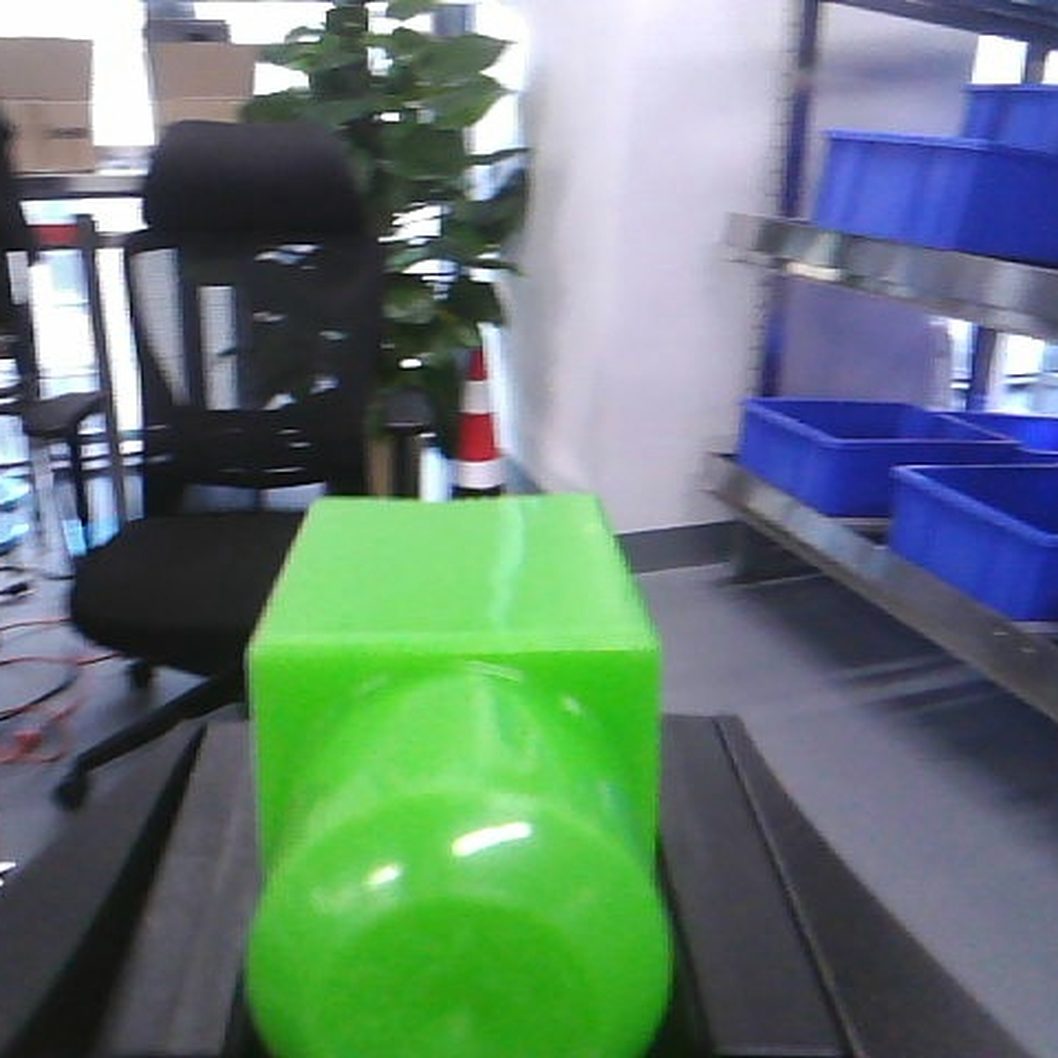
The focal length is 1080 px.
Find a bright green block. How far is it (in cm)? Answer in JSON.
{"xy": [455, 660], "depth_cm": 8.7}
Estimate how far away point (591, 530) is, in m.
0.112
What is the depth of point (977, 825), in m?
1.750
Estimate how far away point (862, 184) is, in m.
1.844
